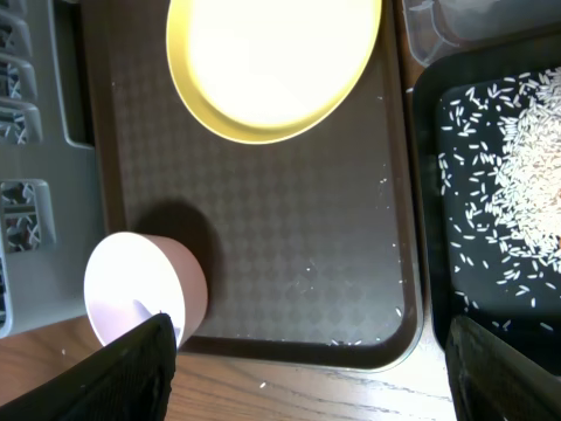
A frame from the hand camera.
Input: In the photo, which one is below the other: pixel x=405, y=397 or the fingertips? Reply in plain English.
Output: In the photo, pixel x=405, y=397 is below the fingertips.
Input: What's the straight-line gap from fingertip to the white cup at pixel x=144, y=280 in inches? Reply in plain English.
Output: My estimate: 12.6 in.
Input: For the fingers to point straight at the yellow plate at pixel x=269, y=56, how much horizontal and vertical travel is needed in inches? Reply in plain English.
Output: Go 1.2 in left and 2.2 in up.
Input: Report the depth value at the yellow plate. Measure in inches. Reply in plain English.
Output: 11.9 in or so.
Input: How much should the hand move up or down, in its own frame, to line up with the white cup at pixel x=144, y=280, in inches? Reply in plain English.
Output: Move the gripper 5.7 in down.
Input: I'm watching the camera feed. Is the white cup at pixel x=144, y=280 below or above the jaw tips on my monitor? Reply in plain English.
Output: In the camera image, the white cup at pixel x=144, y=280 is above the jaw tips.
